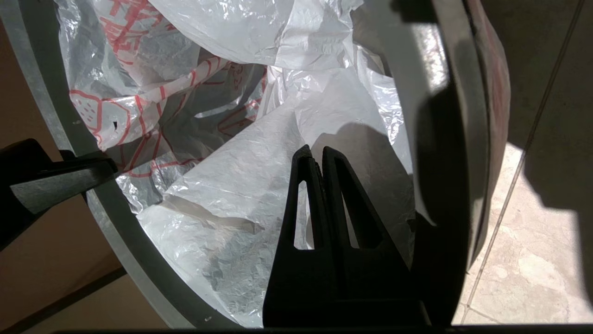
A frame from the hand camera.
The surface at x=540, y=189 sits 267 mm from the camera.
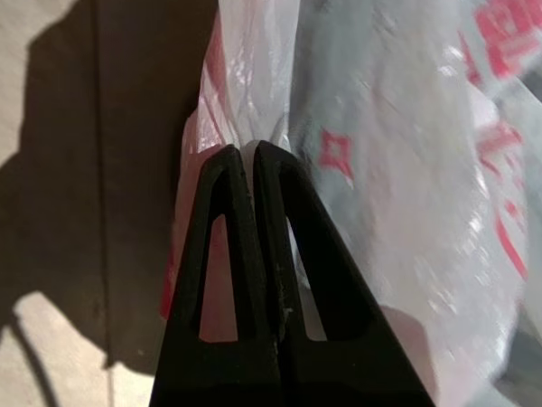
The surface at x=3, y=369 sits 377 mm from the camera.
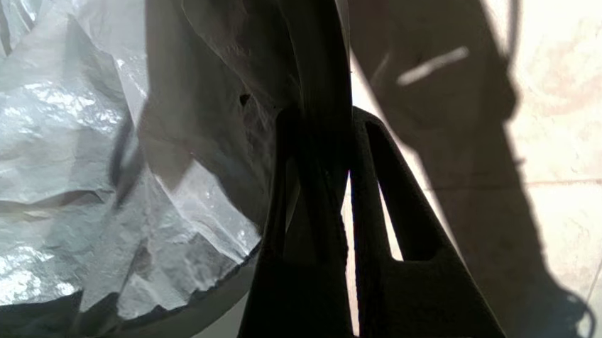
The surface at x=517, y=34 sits 390 mm from the camera.
